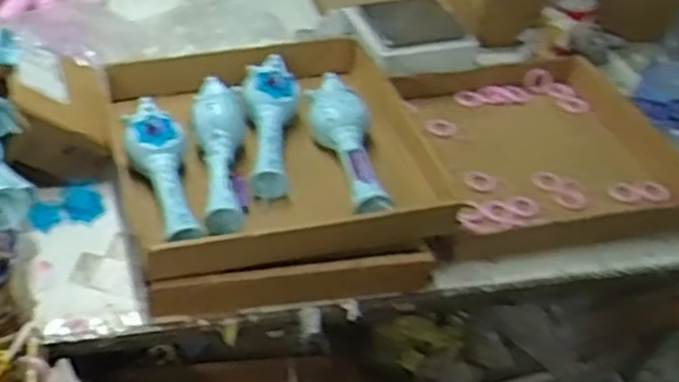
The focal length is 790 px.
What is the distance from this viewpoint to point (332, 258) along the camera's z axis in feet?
3.16

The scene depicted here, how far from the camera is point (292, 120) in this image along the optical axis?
1.13 meters

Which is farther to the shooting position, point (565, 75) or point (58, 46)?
point (565, 75)

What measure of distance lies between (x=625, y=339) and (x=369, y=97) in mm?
788

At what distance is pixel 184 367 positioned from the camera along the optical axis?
114.9cm

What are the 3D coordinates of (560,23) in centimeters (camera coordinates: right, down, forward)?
(34.9, -27.3, 138.3)

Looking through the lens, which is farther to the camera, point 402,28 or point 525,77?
point 402,28

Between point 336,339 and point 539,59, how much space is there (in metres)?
0.59

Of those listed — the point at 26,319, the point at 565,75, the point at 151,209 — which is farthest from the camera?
the point at 565,75

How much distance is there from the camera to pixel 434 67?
1.32m

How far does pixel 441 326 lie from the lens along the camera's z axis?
1.46m

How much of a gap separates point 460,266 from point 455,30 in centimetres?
53.6

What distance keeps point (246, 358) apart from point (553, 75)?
2.335 feet

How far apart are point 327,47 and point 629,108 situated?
46.7 cm

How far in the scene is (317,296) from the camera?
0.98 metres

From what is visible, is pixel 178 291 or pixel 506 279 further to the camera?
pixel 506 279

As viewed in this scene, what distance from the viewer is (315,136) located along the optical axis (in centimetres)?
110.5

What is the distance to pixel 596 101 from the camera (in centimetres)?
135.9

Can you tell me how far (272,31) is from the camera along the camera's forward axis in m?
1.34

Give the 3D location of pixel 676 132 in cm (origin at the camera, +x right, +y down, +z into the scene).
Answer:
(50.6, -9.0, 133.9)

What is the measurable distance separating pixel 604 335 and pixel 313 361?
66.5 cm

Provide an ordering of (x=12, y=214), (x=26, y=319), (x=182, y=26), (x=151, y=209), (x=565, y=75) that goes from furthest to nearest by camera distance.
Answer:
(x=565, y=75)
(x=182, y=26)
(x=151, y=209)
(x=26, y=319)
(x=12, y=214)

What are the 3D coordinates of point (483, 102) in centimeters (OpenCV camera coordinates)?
(22.7, -14.4, 136.2)
